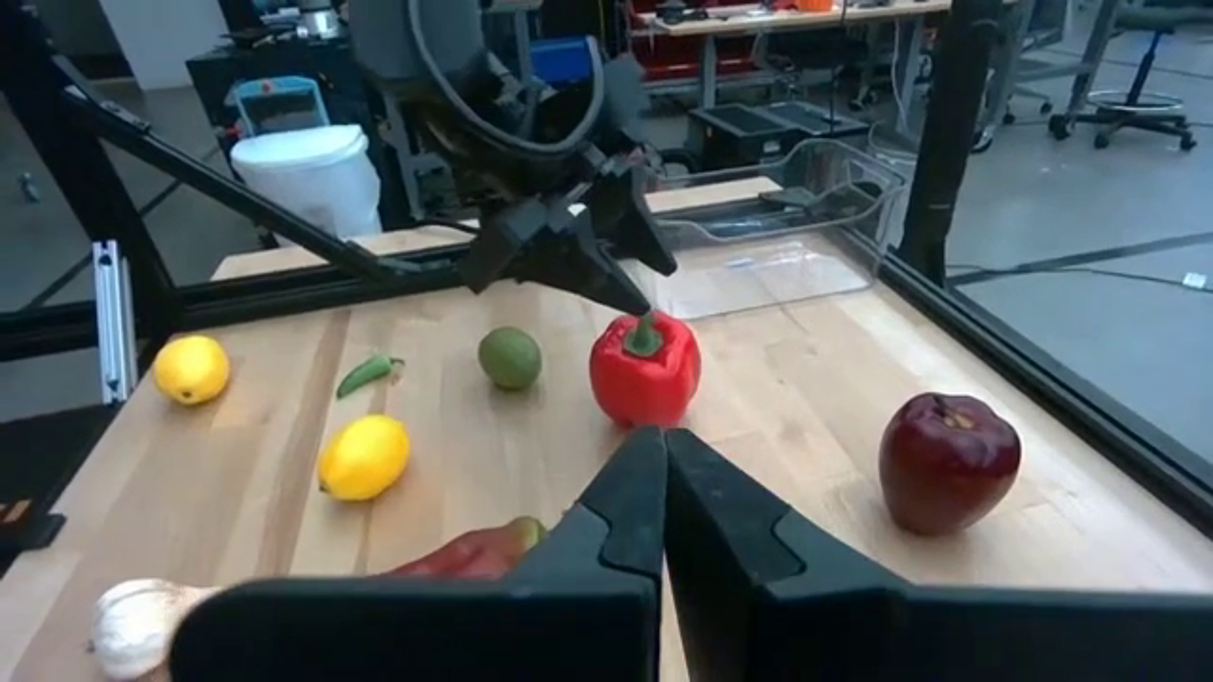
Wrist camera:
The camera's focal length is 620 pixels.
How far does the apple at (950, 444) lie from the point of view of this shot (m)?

Around 0.330 metres.

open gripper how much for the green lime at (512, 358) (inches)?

Around 2.1 inches.

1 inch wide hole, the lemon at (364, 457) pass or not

No.

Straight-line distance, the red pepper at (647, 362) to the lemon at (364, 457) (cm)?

Around 19.7 centimetres.

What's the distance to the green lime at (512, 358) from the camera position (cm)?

Around 49.8 centimetres.

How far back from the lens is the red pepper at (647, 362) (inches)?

Around 16.7 inches.

